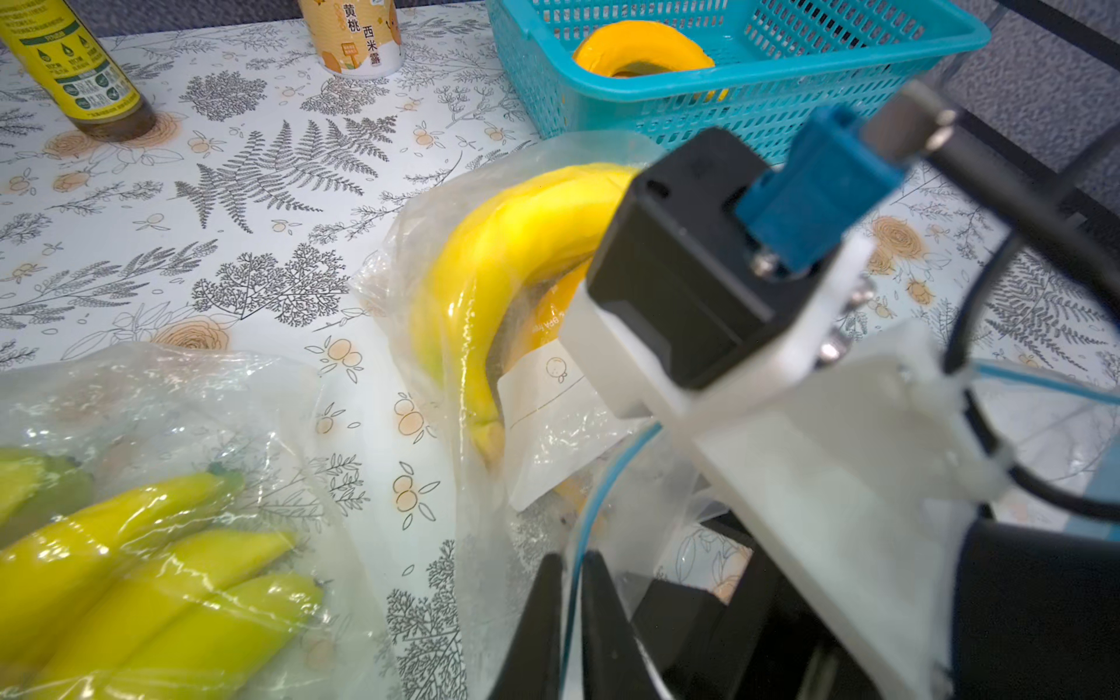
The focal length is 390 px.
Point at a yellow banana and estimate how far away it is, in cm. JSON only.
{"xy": [212, 560], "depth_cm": 14.7}
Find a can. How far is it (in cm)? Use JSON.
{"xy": [356, 32], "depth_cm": 31.6}
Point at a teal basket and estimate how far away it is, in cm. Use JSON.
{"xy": [853, 32], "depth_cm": 35.9}
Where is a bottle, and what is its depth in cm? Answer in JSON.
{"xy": [99, 79], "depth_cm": 25.2}
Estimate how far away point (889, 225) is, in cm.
33.8
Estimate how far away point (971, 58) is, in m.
0.412
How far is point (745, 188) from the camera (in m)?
0.065
